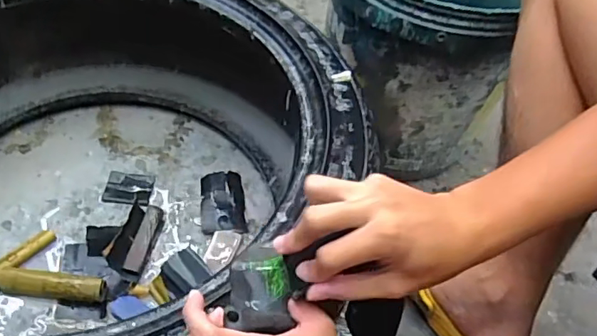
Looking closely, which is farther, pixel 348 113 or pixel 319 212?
pixel 348 113

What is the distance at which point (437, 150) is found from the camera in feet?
2.58

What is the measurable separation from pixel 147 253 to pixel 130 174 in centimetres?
14.9

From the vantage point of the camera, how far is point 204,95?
2.869ft

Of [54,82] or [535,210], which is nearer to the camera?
[535,210]

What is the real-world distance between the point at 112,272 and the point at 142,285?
4.7 centimetres

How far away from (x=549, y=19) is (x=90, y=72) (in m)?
0.70

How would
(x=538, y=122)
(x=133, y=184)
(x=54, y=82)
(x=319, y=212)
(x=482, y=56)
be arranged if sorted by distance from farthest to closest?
(x=54, y=82) → (x=133, y=184) → (x=482, y=56) → (x=538, y=122) → (x=319, y=212)

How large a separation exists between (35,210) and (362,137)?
49.3 centimetres

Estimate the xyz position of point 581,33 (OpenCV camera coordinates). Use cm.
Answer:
(22.9, -10.9, 47.1)

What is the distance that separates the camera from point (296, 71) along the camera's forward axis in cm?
62.0

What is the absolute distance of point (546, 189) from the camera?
0.36 m

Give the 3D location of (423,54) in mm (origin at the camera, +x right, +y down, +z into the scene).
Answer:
(142, -132, 641)

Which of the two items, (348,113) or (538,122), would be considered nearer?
(538,122)

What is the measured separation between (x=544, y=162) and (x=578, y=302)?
0.48 m

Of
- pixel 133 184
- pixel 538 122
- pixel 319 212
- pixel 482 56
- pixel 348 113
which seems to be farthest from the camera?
pixel 133 184

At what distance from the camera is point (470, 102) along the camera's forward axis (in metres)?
0.72

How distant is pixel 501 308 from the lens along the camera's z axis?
58.4 cm

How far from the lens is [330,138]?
0.54m

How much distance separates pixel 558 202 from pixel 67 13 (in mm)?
673

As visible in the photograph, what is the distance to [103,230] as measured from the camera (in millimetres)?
673

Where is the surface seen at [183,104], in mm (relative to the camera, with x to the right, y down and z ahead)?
(-196, -107, 853)

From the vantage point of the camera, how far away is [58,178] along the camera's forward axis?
757 millimetres
